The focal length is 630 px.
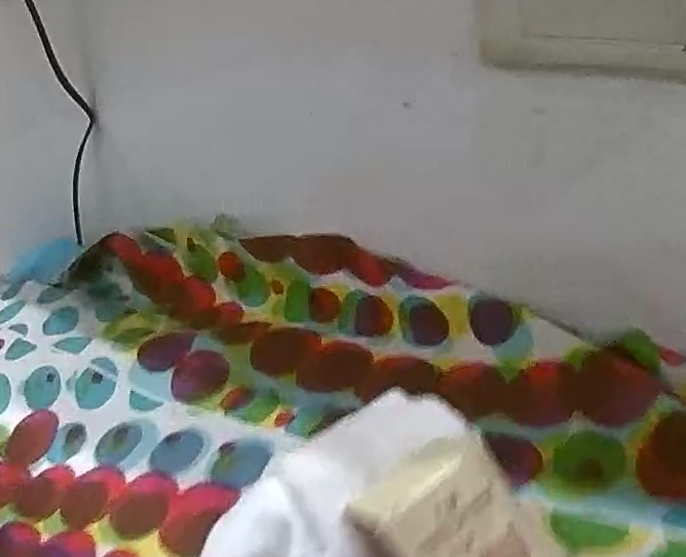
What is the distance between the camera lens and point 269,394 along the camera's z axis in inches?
10.27

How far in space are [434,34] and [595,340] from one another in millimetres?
129

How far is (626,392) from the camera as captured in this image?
0.193m

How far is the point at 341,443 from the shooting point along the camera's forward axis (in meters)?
0.154

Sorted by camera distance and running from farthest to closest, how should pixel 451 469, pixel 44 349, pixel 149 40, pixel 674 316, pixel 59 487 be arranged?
pixel 44 349 > pixel 149 40 > pixel 59 487 > pixel 674 316 > pixel 451 469

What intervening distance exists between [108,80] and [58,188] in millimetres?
122

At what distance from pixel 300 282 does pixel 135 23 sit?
163 mm

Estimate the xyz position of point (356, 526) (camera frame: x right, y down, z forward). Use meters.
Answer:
(0.002, 0.050, 0.122)

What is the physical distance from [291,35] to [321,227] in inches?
3.50

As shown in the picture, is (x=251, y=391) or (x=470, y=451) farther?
(x=251, y=391)

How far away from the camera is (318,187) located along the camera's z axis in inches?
10.93

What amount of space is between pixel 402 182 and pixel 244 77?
88 mm

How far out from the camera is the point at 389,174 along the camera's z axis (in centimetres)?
25.1

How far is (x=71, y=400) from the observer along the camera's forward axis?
0.292m

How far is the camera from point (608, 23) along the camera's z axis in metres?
0.166

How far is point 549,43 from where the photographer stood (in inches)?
7.15

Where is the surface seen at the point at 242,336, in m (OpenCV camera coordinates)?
(-0.047, 0.026, 0.297)

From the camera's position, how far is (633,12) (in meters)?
0.159

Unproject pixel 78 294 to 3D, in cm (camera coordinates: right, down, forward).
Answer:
(-16.2, 0.1, 36.4)

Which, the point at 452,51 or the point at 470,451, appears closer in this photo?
the point at 470,451

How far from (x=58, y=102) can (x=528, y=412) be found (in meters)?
0.339

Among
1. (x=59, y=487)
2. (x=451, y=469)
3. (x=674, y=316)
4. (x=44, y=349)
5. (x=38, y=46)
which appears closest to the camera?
(x=451, y=469)

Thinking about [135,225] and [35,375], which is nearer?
[35,375]
